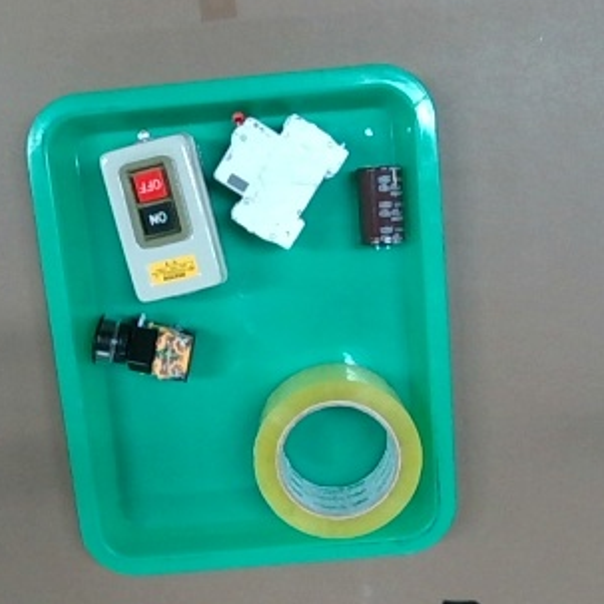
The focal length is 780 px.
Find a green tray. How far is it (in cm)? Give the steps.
Pixel: (160, 449)
Edges: (225, 78), (269, 562)
Size in pixels = sqrt((269 - 225)**2 + (562 - 78)**2) = 486 px
Real size ~ 33.2 cm
Distance = focal length * real size / size in pixels = 780 * 33.2 / 486 = 53.3 cm
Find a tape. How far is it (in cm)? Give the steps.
Pixel: (353, 509)
Edges: (337, 363), (337, 537)
Size in pixels = 537 - 363 = 174 px
Real size ~ 11.7 cm
Distance = focal length * real size / size in pixels = 780 * 11.7 / 174 = 52.4 cm
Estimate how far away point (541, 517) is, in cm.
56.8
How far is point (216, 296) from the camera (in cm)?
53.8
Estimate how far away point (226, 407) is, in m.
0.554
